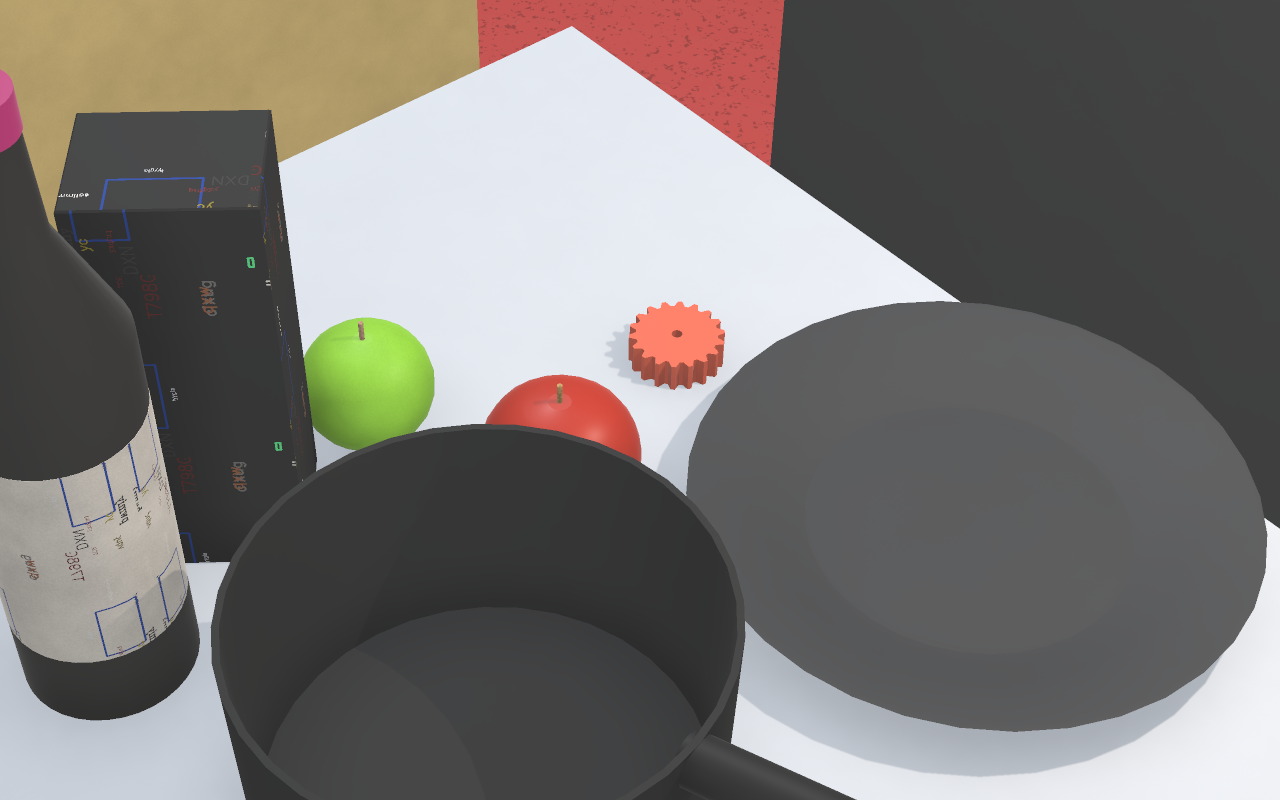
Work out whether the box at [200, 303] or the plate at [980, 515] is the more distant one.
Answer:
the plate
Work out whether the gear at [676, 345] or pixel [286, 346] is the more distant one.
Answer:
the gear at [676, 345]
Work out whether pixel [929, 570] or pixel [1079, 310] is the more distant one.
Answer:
pixel [1079, 310]
